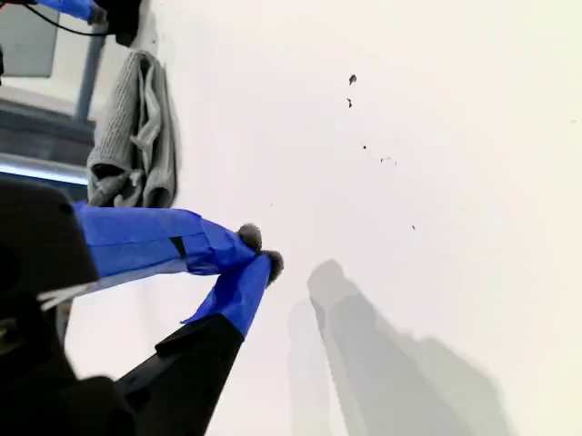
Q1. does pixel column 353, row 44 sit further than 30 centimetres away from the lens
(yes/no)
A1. no

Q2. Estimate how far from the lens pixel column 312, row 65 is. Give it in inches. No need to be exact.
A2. 7

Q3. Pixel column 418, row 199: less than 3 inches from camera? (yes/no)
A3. no

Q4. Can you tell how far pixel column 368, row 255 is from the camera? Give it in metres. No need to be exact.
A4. 0.13

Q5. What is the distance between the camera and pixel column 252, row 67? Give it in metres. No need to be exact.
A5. 0.23

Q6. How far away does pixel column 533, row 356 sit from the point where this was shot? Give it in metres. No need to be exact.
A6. 0.09

